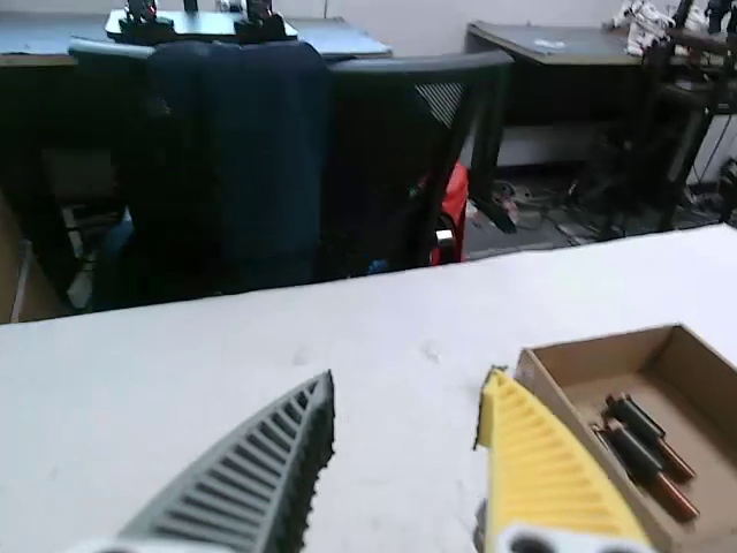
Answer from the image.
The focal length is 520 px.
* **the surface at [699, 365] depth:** 42.0 cm.
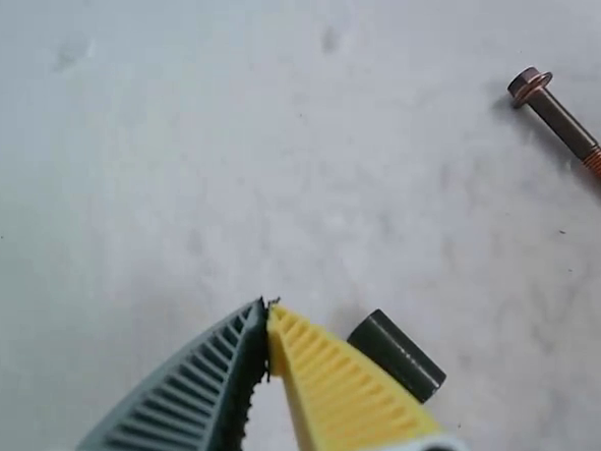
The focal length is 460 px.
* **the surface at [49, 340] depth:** 18.3 cm.
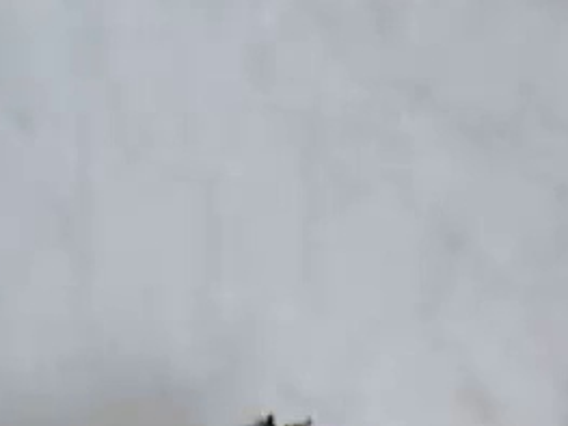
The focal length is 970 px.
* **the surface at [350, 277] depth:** 14.5 cm.
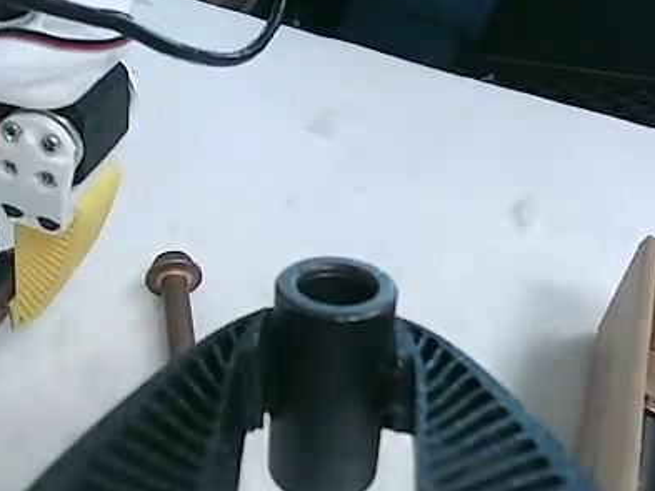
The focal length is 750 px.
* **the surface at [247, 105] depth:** 39.9 cm.
